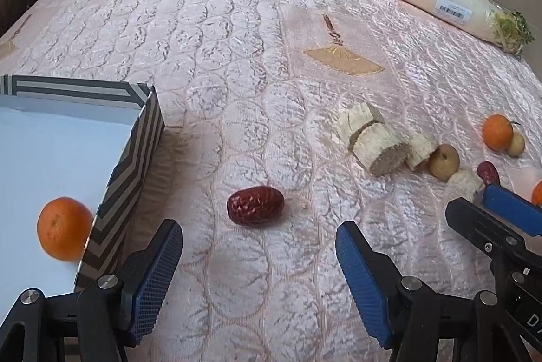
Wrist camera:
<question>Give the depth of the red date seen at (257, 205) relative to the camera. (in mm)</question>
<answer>About 139 mm</answer>
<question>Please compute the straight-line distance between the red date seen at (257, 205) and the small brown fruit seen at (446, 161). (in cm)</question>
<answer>About 13.0 cm</answer>
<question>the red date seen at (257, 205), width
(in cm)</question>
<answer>About 1.9 cm</answer>
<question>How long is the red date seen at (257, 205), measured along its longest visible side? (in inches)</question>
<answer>About 1.1 in</answer>
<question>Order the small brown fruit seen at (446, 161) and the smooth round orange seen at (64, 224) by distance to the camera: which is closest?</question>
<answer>The smooth round orange</answer>
